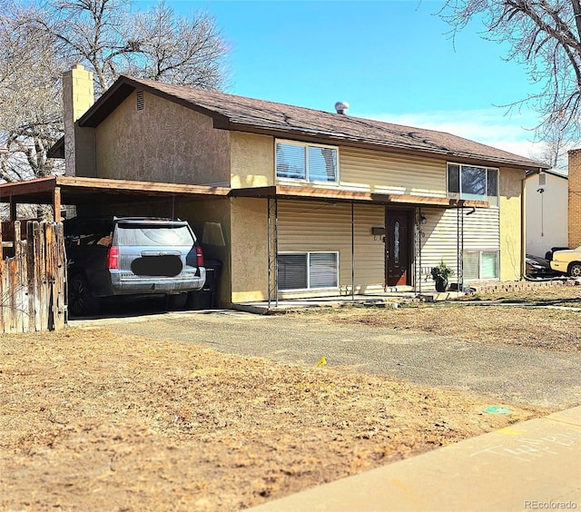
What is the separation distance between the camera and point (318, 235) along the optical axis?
1630 cm

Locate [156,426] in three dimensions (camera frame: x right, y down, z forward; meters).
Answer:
(-1.05, 1.33, 5.00)

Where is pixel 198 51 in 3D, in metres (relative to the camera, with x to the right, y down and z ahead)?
(-4.65, -10.33, 32.19)

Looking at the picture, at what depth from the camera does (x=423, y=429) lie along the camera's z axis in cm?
500

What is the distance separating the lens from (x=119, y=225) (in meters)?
11.6

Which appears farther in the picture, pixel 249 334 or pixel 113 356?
pixel 249 334

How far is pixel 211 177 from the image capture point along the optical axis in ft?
49.6

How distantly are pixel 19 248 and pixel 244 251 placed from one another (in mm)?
5819

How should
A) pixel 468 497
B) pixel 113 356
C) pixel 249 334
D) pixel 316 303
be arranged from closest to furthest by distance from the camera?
pixel 468 497
pixel 113 356
pixel 249 334
pixel 316 303

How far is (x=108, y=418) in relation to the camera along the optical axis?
5.20 metres

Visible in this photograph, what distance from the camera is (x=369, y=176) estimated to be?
17.5 metres

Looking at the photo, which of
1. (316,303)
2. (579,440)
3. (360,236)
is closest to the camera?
(579,440)

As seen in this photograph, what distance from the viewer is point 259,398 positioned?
5.91 m

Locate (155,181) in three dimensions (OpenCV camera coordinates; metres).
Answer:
(-3.61, -2.01, 17.09)

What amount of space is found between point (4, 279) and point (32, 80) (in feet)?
65.9

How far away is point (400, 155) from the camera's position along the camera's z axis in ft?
60.2

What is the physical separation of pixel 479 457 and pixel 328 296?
11898mm

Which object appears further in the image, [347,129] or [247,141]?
[347,129]

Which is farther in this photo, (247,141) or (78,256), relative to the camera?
(247,141)

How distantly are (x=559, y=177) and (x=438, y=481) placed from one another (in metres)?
30.8

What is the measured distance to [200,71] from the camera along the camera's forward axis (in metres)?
32.2

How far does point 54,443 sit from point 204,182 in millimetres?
11208

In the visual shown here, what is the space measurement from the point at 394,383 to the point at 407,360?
4.74 ft
